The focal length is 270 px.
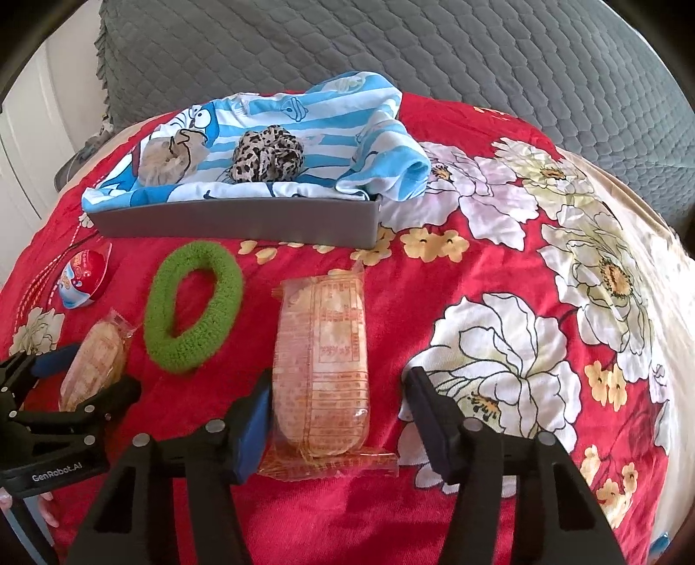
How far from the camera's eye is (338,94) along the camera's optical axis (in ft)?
0.775

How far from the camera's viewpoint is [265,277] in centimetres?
15.5

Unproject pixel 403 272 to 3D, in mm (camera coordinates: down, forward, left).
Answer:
(-18, 146, -32)

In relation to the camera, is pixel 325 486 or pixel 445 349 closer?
pixel 325 486

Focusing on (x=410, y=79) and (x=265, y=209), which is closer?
(x=265, y=209)

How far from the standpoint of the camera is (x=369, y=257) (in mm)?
158

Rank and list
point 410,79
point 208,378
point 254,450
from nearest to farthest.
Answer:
point 254,450 < point 208,378 < point 410,79

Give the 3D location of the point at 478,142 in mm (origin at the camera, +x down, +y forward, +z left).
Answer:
(-187, 239, -154)

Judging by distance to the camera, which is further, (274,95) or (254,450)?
(274,95)

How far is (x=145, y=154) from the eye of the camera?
0.198m

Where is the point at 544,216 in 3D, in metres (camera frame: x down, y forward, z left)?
(-0.077, 0.179, -0.176)

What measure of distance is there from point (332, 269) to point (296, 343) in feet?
0.208

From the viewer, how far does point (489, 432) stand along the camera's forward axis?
6.8 cm

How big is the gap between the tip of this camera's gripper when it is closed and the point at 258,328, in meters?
0.053

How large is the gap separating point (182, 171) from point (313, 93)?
184 mm

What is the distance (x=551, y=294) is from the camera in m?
0.133

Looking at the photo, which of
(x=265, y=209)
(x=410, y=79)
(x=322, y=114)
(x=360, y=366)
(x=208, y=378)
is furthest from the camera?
(x=410, y=79)

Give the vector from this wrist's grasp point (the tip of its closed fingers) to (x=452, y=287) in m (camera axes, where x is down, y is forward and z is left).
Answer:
(-0.045, 0.001, -0.054)

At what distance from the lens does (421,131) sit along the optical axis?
0.255m

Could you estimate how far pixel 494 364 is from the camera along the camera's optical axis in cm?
11.4

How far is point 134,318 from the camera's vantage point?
141mm

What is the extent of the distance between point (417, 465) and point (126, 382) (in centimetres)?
17.0

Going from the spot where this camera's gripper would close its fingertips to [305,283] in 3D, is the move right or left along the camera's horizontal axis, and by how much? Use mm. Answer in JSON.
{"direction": "left", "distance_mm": 20}

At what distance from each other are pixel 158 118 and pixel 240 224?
50.7cm

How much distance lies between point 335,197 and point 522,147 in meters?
0.283

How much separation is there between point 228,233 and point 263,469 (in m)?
0.151

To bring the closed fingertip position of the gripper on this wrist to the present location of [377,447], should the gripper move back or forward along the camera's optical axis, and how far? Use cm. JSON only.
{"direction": "back", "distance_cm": 2.9}
